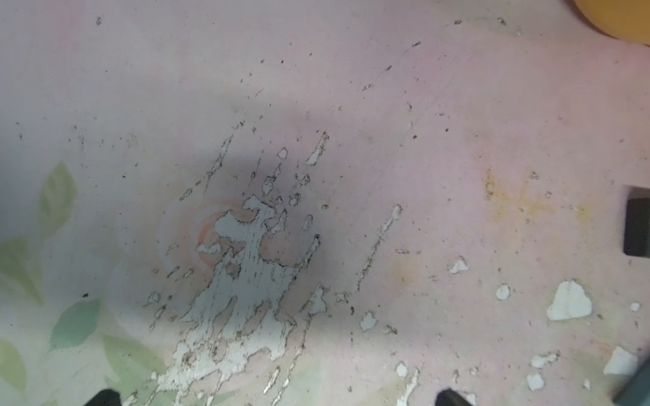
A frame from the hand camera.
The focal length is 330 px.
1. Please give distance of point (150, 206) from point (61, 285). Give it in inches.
2.0 inches
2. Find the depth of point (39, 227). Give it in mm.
131 millimeters
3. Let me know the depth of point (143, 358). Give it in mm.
137 millimeters
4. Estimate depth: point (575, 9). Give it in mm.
172 millimeters
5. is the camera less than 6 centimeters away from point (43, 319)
nope
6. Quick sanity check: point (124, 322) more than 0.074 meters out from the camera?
yep
